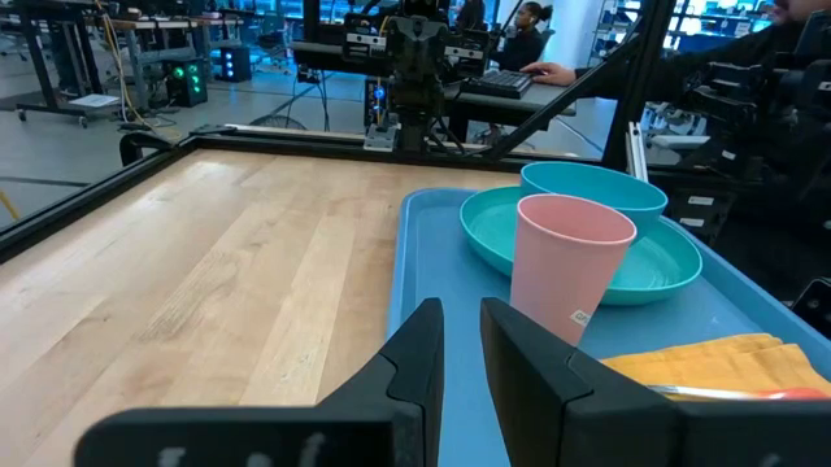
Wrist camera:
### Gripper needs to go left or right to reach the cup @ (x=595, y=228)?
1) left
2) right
2) right

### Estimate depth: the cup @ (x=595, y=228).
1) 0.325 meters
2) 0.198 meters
1) 0.325 meters

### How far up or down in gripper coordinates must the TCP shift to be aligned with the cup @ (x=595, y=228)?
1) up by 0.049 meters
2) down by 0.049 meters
2) down by 0.049 meters

